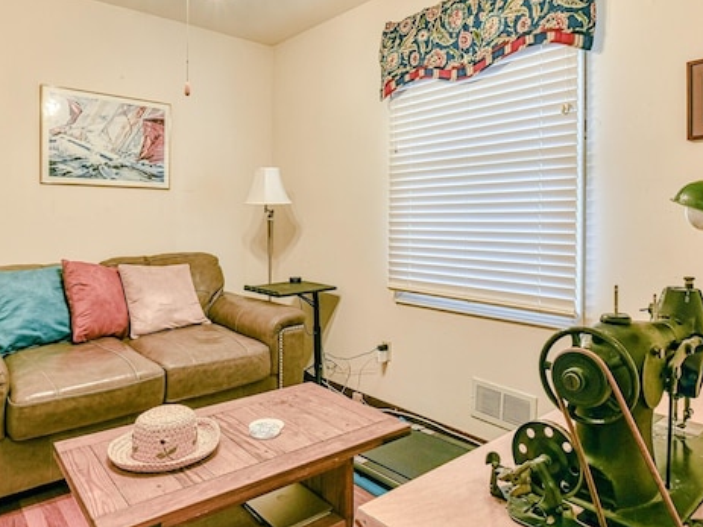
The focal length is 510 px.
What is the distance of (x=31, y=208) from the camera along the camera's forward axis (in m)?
2.95

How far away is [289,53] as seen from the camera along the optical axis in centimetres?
384

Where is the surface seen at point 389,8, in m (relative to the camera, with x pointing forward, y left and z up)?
(3.02, -0.23, 1.55)

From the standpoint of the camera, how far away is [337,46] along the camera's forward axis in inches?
134

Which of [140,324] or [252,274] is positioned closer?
[140,324]

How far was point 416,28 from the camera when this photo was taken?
2.77m

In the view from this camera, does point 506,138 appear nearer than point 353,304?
Yes

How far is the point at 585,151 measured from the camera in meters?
2.21

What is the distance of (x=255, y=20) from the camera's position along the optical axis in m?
3.44

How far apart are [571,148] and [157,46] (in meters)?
2.75

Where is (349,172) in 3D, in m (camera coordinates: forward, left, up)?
(3.35, 0.01, 0.61)

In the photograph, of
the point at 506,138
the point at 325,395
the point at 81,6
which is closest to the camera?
the point at 325,395

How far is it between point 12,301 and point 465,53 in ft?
8.59

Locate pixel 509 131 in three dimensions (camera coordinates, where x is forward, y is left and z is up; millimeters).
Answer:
(2452, -762, 642)

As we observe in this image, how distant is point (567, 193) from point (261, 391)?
6.08ft

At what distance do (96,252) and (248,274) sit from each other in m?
1.14

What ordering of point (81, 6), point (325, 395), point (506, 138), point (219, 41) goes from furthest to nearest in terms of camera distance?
point (219, 41)
point (81, 6)
point (506, 138)
point (325, 395)

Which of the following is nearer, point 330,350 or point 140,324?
point 140,324

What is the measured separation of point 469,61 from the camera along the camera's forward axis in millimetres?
2526

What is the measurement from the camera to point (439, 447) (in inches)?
103

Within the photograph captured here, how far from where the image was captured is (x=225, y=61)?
3723mm

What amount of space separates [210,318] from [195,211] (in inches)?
33.0

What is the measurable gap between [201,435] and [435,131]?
196 centimetres
